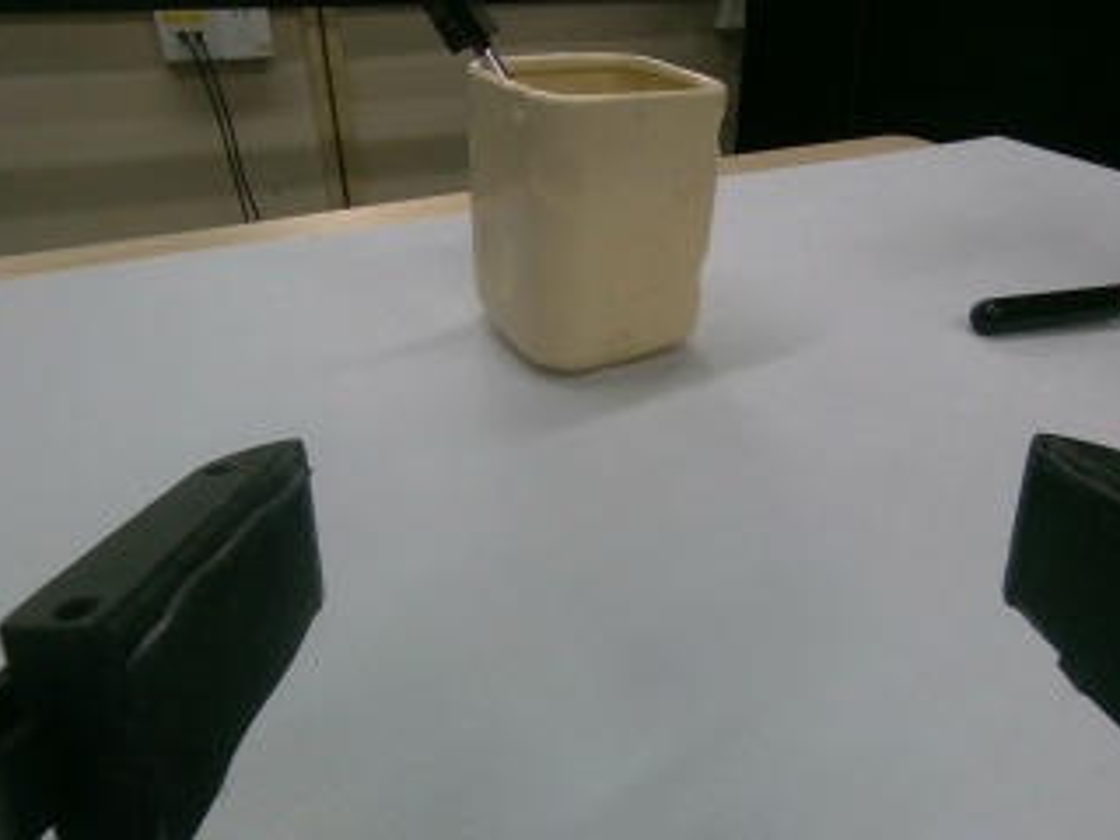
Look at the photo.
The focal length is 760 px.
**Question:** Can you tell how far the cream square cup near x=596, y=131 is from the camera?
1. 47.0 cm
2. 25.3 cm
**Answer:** 2.

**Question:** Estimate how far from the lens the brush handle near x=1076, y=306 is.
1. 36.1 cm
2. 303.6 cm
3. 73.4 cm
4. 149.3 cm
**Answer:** 1.

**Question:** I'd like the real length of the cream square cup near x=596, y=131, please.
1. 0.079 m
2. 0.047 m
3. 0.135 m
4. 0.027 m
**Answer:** 3.

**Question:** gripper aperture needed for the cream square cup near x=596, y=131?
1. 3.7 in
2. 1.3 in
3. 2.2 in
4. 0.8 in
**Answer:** 1.

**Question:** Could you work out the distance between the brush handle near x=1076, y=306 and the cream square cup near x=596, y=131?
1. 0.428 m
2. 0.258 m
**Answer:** 2.

